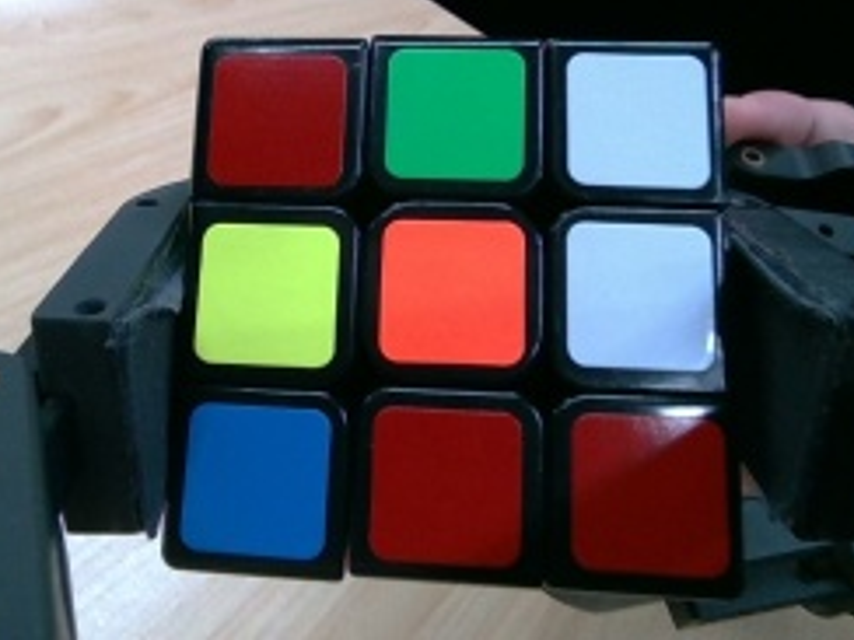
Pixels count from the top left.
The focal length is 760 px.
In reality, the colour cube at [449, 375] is 59 millimetres wide.
